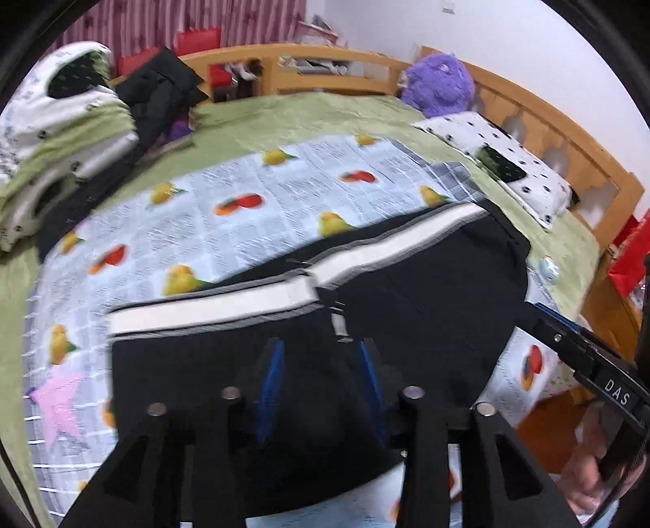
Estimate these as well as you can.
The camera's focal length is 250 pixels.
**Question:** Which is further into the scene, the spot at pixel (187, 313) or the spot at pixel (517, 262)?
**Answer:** The spot at pixel (517, 262)

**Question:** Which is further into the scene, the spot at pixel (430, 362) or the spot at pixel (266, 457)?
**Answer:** The spot at pixel (430, 362)

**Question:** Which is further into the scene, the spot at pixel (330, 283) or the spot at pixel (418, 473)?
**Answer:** The spot at pixel (330, 283)

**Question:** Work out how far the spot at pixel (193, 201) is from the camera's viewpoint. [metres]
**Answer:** 0.387 m

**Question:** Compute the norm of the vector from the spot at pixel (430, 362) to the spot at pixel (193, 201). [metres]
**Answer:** 0.443 m

